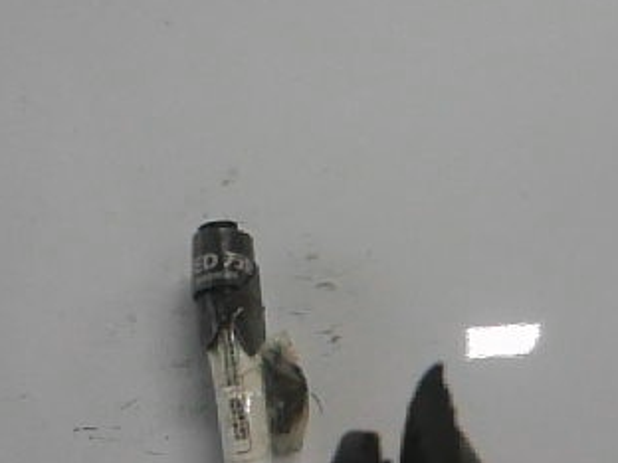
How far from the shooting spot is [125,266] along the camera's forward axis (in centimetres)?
34.1

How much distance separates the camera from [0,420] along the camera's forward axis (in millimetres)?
334

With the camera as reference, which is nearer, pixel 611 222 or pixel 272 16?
pixel 611 222

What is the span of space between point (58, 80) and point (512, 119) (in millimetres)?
160

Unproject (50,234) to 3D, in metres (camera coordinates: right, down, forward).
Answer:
(-0.088, 0.001, 0.346)

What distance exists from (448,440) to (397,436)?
8.50 inches

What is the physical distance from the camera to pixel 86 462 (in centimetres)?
32.8

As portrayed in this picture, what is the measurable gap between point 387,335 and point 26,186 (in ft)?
0.443

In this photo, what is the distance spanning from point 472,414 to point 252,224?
100 millimetres

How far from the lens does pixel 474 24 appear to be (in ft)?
1.141

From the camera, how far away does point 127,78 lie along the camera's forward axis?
355mm

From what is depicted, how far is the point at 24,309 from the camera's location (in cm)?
34.1

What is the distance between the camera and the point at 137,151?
349 mm

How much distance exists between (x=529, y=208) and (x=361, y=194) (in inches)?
2.31

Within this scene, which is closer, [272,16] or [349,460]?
[349,460]

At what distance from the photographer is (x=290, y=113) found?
1.139 feet

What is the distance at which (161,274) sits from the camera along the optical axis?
0.339 meters

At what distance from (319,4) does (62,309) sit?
140 millimetres

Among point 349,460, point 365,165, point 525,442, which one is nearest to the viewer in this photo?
point 349,460

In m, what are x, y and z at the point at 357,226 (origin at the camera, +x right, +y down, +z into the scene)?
(0.017, -0.002, 0.336)

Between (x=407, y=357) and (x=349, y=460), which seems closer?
(x=349, y=460)

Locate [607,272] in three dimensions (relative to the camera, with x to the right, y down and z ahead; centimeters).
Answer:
(10.2, 1.4, 32.4)

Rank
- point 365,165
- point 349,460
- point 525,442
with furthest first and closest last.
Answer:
1. point 365,165
2. point 525,442
3. point 349,460
